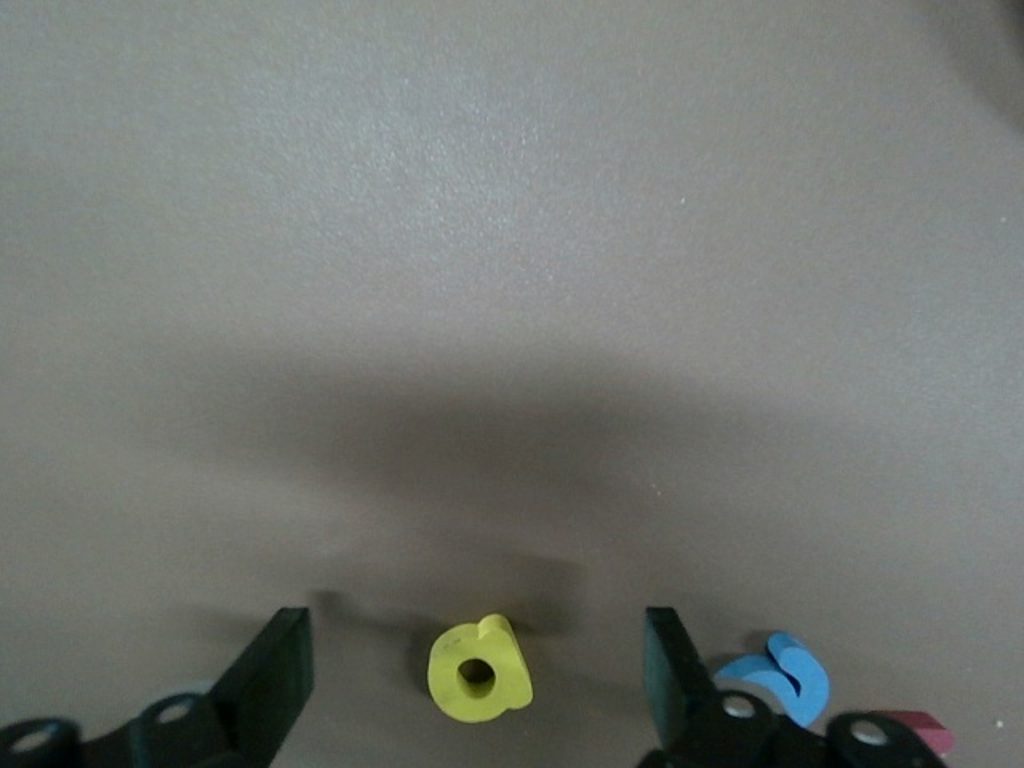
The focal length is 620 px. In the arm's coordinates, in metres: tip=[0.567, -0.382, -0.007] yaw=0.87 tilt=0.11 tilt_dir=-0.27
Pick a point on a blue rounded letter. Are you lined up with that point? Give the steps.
Blue rounded letter: at (776, 680)
Spot straight below the gripper: (478, 625)
Offset right in the picture ≈ 0.080 m
Offset up in the picture ≈ -0.017 m
Picture right, in the arm's axes = (cos(yaw), sin(yaw)) = (cos(0.87), sin(0.87)) = (0.645, 0.764)
Picture up, in the arm's axes = (-sin(yaw), cos(yaw)) = (-0.764, 0.645)
Move = offset right × picture right + offset up × picture up = 0.080 × (0.645, 0.764) + (-0.017) × (-0.764, 0.645) = (0.065, 0.050) m
Target = tip + move = (0.567, -0.382) + (0.065, 0.050) = (0.632, -0.332) m
Length of the move = √(0.065² + 0.050²) = 0.082 m
Lined up (within 0.02 m)? 0.082 ≥ 0.02, so no
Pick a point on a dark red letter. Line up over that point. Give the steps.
Dark red letter: at (940, 738)
Spot straight below the gripper: (478, 625)
Offset right in the picture ≈ 0.130 m
Offset up in the picture ≈ -0.041 m
Picture right, in the arm's axes = (cos(yaw), sin(yaw)) = (cos(0.87), sin(0.87)) = (0.645, 0.764)
Picture up, in the arm's axes = (-sin(yaw), cos(yaw)) = (-0.764, 0.645)
Move = offset right × picture right + offset up × picture up = 0.130 × (0.645, 0.764) + (-0.041) × (-0.764, 0.645) = (0.115, 0.073) m
Target = tip + move = (0.567, -0.382) + (0.115, 0.073) = (0.682, -0.309) m
Length of the move = √(0.115² + 0.073²) = 0.136 m
Lined up before the move (within 0.02 m)? 0.136 ≥ 0.02, so no
